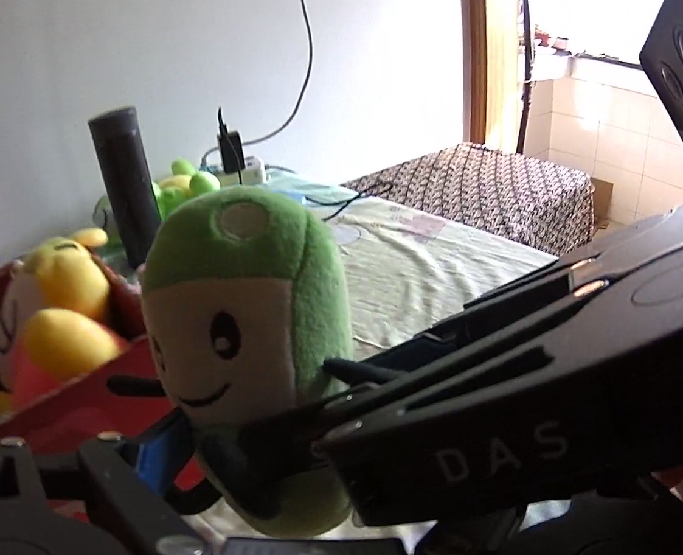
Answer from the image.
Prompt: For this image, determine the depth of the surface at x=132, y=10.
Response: approximately 62 centimetres

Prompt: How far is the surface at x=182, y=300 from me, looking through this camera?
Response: approximately 13 centimetres

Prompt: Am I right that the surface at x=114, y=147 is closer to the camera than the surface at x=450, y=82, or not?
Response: yes

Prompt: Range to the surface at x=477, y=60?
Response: approximately 136 centimetres

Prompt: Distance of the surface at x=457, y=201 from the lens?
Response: approximately 101 centimetres

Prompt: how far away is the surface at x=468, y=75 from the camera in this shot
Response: approximately 138 centimetres

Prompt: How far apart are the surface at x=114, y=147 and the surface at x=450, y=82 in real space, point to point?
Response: approximately 115 centimetres

